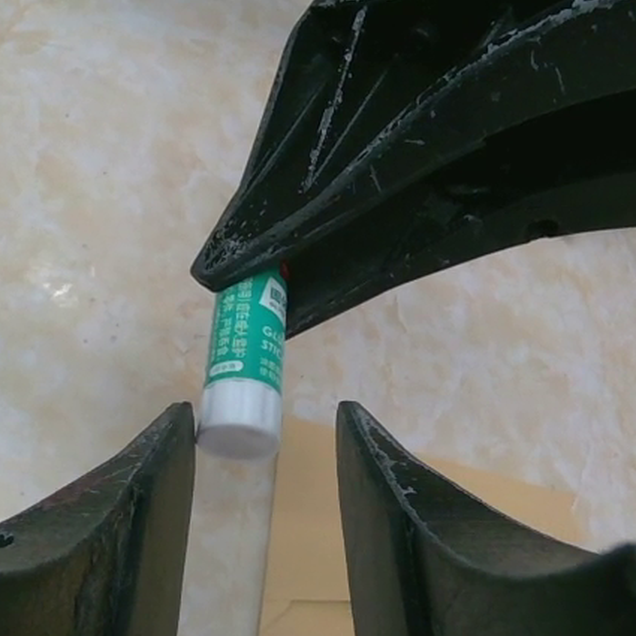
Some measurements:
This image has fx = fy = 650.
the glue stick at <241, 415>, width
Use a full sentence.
The real width of the glue stick at <241, 415> is roughly 17 millimetres.
